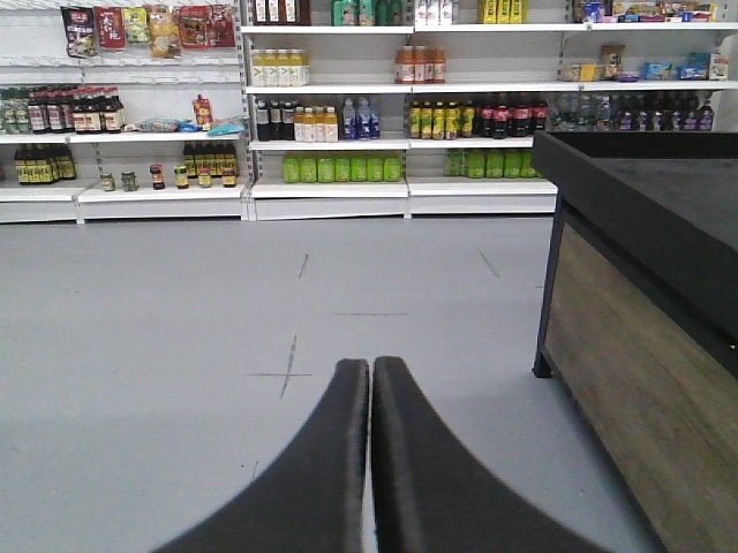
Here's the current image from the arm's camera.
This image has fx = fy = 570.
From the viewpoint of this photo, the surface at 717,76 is 3121 mm away.
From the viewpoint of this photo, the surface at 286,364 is 1832 mm away.
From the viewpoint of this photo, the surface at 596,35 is 3223 mm away.
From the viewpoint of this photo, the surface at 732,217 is 1102 mm away.
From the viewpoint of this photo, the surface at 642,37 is 3235 mm away.
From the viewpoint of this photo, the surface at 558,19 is 3176 mm away.
